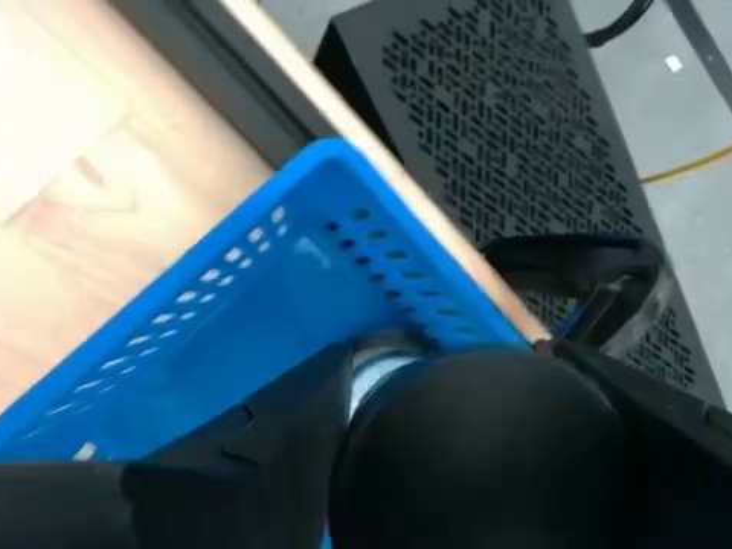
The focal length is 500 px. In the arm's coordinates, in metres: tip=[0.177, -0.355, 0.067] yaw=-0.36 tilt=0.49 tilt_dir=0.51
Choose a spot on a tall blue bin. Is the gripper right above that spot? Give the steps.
Tall blue bin: pixel (321, 267)
Where the gripper would land: (453, 361)
Error right in the picture ≈ -0.019 m
Error up in the picture ≈ 0.023 m
Picture right, in the arm's axes = (cos(yaw), sin(yaw)) = (cos(-0.36), sin(-0.36)) = (0.936, -0.352)
Picture up, in the arm's axes = (-sin(yaw), cos(yaw)) = (0.352, 0.936)
Move = error right * picture right + error up * picture up = -0.019 * (0.936, -0.352) + 0.023 * (0.352, 0.936) = (-0.010, 0.028) m
New position = tip + move = (0.177, -0.355) + (-0.010, 0.028) = (0.167, -0.327) m
Distance to move = sqrt((-0.010)^2 + 0.028^2) = 0.030 m
Lined up (within 0.02 m)? 0.030 >= 0.02, so no
